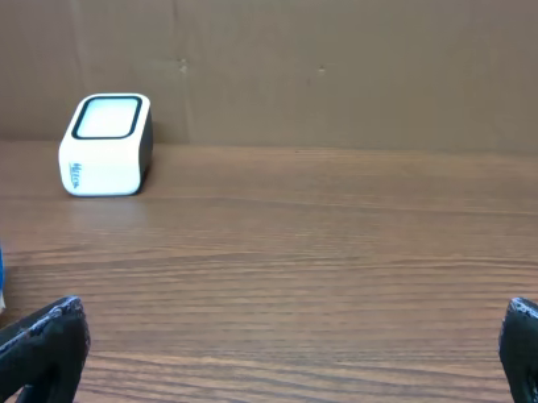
The side of the gripper that the white barcode scanner is on is the left.
